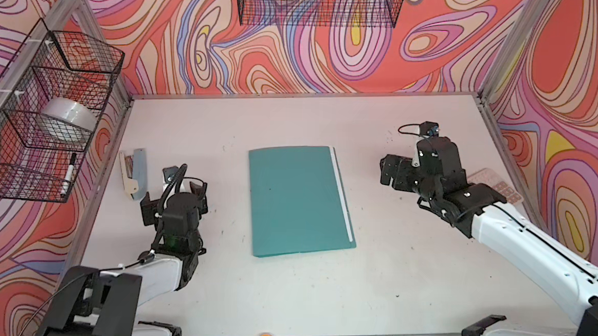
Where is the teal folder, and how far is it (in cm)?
(300, 202), 97.9 cm
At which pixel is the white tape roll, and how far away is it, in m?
(77, 113), 0.772 m
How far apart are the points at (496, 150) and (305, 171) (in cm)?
57.2
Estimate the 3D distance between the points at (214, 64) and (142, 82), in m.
0.252
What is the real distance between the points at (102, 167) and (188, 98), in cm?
34.9
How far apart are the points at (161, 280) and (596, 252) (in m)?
0.912
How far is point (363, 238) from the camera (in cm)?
93.3
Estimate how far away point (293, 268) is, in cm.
87.7
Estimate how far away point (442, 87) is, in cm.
127.9
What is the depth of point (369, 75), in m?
1.235
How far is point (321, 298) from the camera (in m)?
0.839
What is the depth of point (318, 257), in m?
0.889
